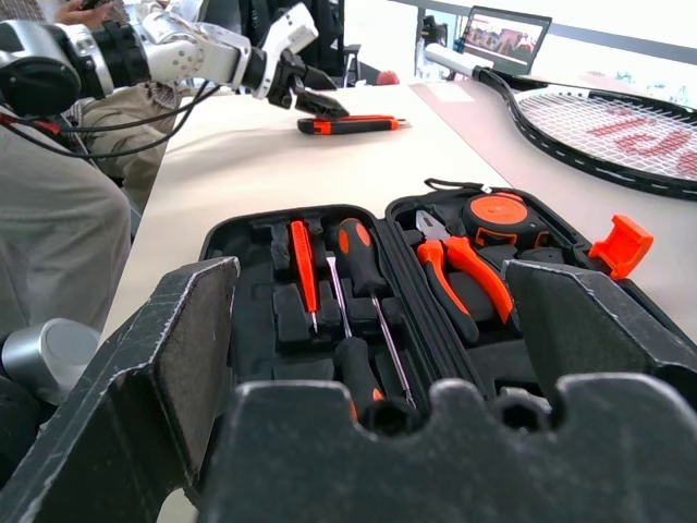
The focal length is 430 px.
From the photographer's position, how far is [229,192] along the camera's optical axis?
45.5 centimetres

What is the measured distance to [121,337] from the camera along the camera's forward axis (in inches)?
2.46

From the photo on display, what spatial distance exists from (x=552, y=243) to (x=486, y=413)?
1.069 ft

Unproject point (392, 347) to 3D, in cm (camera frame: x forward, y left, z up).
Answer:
(25.9, -2.9, -5.5)

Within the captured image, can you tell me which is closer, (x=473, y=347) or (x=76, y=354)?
(x=473, y=347)

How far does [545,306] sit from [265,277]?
268 millimetres

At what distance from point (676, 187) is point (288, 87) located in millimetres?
438

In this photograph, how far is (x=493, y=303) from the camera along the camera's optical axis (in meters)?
0.286

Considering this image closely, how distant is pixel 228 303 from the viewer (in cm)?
9.5

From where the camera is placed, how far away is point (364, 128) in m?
0.589

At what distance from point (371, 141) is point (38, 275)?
2.019ft

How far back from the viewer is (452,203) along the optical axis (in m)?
0.382

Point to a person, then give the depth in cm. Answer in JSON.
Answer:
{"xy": [54, 239], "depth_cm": 73.2}

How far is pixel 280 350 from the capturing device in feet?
0.885

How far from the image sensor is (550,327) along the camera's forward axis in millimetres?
82

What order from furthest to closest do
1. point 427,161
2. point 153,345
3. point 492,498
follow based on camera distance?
point 427,161 → point 153,345 → point 492,498

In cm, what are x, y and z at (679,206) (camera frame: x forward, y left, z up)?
(42.5, -33.4, 4.8)
